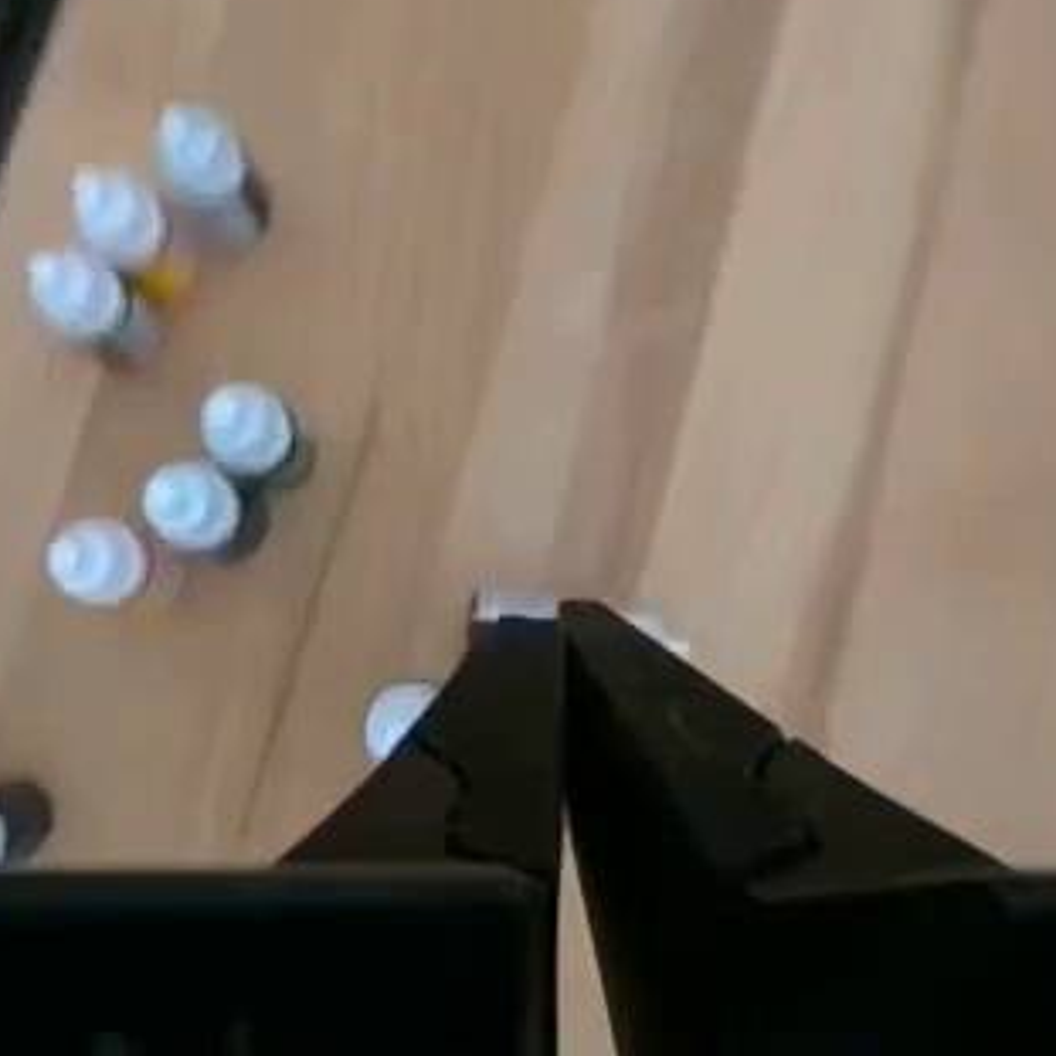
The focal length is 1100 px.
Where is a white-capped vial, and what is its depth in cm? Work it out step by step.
Pixel: (215, 188)
Endpoints: (170, 199), (244, 159)
Size in the image = √((244 − 170)² + (199 − 159)²) = 84 px
True size ≈ 1.9 cm
Distance from the camera = focal length × true size ÷ size in the image = 1100 × 1.9 ÷ 84 = 24.9 cm
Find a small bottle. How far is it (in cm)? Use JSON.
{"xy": [259, 446], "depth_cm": 22.8}
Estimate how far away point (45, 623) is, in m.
0.263
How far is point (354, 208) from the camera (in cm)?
27.4
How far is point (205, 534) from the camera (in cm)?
22.8
